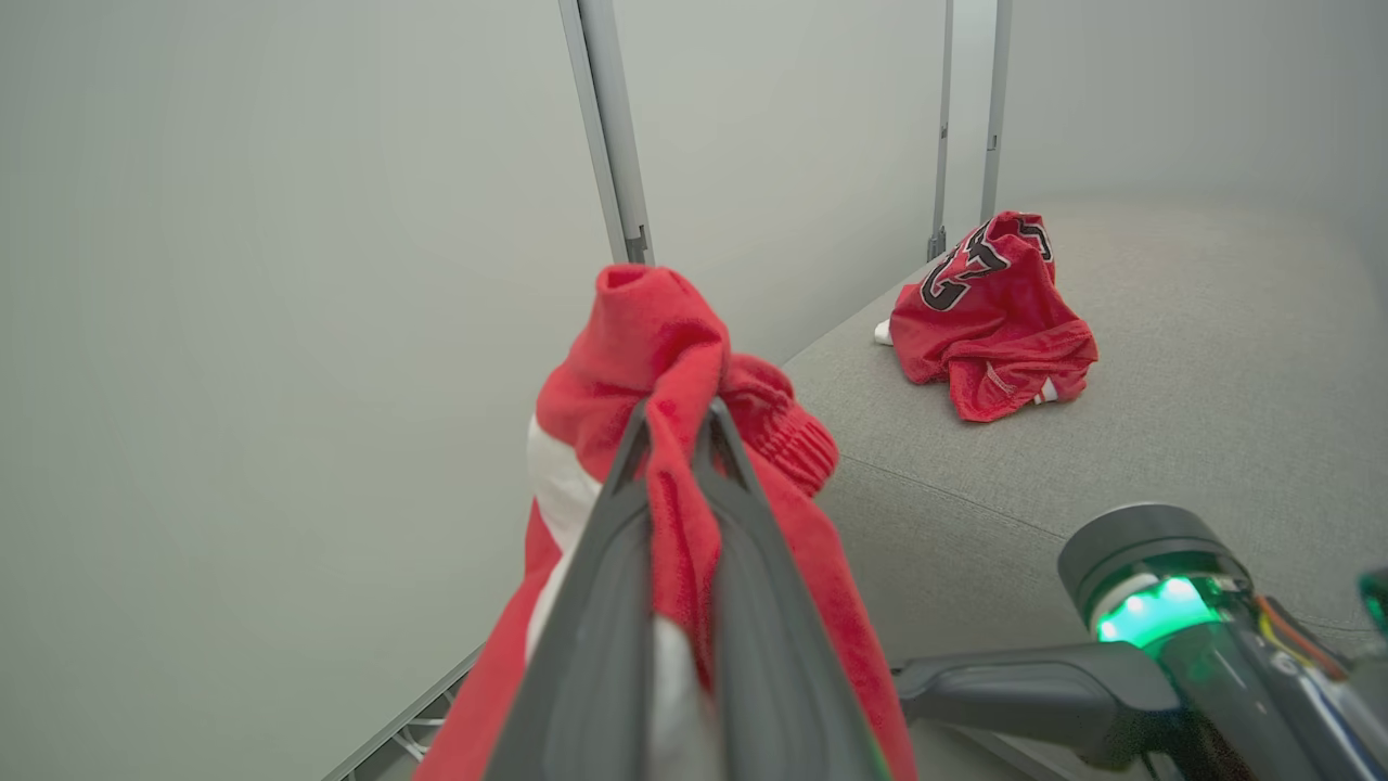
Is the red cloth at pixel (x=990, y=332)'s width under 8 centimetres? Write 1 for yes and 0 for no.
0

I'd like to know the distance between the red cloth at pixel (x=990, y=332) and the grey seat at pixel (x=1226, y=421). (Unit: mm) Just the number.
184

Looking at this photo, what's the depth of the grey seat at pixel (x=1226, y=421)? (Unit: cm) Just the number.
39.6

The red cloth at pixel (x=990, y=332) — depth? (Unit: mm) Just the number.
482

